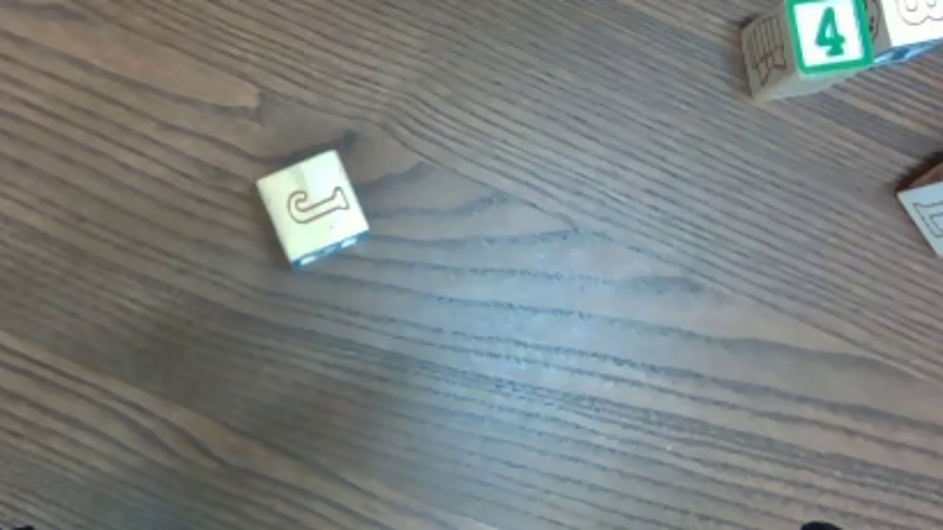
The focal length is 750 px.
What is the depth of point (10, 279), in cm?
27.8
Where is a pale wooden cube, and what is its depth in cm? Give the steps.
Location: (310, 197)
Edges: (295, 164), (332, 251)
Apparent size = √((332 - 295)² + (251 - 164)²) = 95 px
Real size ≈ 3.2 cm
Distance from the camera = focal length × real size / apparent size = 750 × 3.2 / 95 = 25.3 cm
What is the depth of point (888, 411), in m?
0.295
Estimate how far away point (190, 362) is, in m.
0.280
